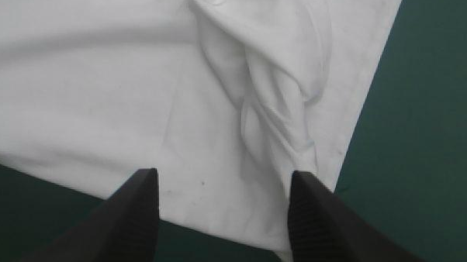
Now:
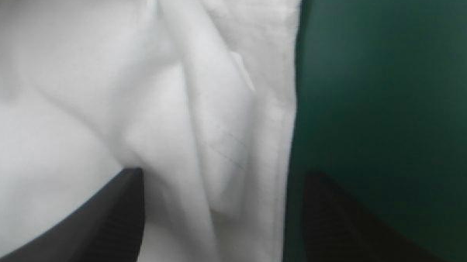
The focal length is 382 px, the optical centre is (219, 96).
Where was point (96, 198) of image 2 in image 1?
on the gripper
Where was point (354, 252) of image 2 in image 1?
on the gripper
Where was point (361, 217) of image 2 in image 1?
on the gripper
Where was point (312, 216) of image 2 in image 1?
on the gripper
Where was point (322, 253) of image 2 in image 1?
on the gripper
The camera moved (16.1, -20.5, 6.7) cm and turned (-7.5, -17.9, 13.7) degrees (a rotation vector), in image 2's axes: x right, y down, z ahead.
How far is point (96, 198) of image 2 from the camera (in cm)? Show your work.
Match in image 1: it moves with the camera, so can't triangulate
Depth ≈ 9.8 cm
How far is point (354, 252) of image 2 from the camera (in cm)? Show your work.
Match in image 1: it moves with the camera, so can't triangulate
Depth ≈ 8.1 cm
